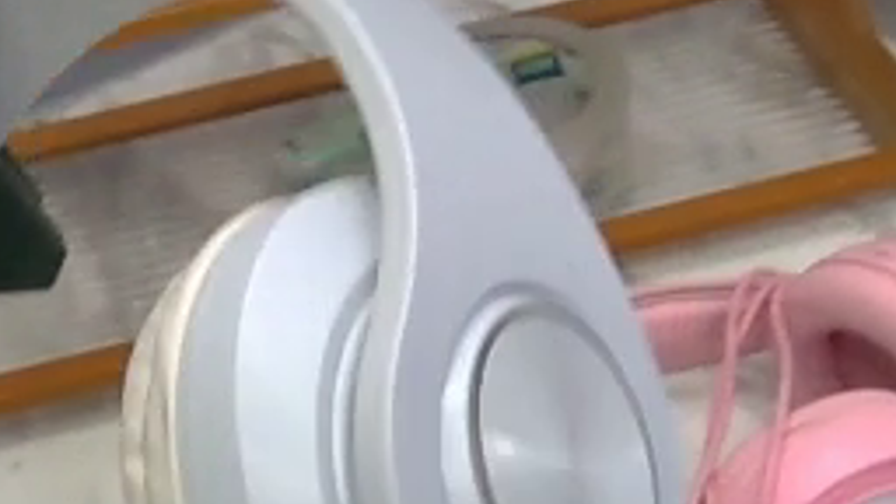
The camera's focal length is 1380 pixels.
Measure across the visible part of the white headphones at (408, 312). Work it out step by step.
Actual size ≈ 7.1 cm
Opposite edges: (126, 429), (595, 235)
Apparent size = √((595 - 126)² + (429 - 235)²) = 508 px
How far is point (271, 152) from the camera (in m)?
0.700
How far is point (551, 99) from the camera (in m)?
0.664
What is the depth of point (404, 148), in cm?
17.2
